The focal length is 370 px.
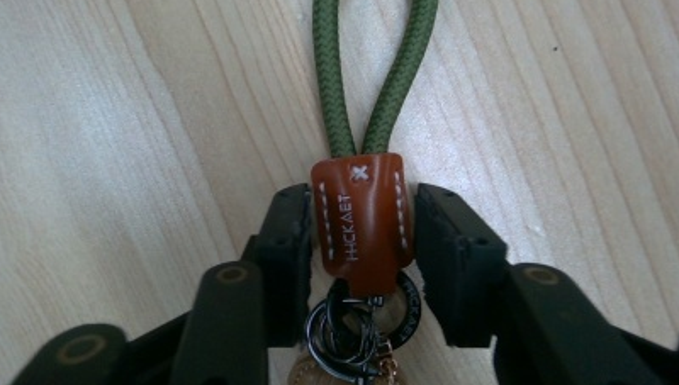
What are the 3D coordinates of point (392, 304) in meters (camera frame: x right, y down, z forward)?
(0.016, 0.033, 0.110)

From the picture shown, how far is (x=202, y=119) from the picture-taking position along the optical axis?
110 mm

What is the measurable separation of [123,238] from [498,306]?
0.348 ft

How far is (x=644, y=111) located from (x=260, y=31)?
115mm

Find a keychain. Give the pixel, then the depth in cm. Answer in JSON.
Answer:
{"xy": [372, 160], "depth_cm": 8.5}

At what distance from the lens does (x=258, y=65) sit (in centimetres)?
10.9

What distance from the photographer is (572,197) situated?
0.362 feet

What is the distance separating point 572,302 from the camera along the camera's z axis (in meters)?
0.059

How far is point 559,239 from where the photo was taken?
0.111 meters

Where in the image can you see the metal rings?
(355, 324)

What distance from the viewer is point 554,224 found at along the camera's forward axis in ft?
0.364

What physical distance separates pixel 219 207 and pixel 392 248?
0.181 ft

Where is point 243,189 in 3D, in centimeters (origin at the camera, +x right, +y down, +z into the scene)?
(-2.9, -0.1, 11.1)

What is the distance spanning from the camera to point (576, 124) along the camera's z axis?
0.358 ft

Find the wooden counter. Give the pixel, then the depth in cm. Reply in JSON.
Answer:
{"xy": [101, 117], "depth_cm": 11.0}

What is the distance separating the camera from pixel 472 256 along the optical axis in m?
0.068
